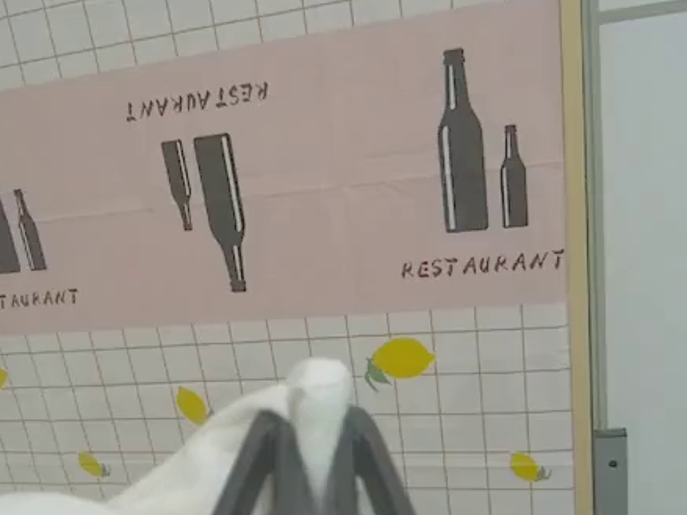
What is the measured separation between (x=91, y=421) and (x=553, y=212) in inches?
25.37

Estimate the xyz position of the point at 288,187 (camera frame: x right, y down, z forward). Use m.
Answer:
(-0.059, -0.077, 0.873)

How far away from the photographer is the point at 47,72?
2.964 feet

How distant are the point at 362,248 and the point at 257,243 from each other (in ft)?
0.40

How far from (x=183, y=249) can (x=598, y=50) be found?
52.4cm

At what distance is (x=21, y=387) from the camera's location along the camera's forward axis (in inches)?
40.32

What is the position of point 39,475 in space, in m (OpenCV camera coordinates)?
(-0.435, 0.312, 1.063)

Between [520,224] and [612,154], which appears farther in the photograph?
[612,154]

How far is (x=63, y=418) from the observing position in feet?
3.36

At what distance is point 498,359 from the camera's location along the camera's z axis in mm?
865

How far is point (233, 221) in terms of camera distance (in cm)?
89.8

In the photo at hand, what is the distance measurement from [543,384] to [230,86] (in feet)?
1.55

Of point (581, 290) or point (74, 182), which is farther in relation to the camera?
point (74, 182)

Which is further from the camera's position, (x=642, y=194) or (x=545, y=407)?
(x=642, y=194)

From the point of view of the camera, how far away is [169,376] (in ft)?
3.18

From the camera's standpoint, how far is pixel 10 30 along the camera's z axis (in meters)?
0.90

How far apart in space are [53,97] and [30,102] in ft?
0.10

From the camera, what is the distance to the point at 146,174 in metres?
0.91

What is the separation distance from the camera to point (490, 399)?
879mm

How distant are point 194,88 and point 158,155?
8.8 centimetres

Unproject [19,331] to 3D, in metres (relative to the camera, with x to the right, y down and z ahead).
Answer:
(-0.429, 0.097, 1.001)
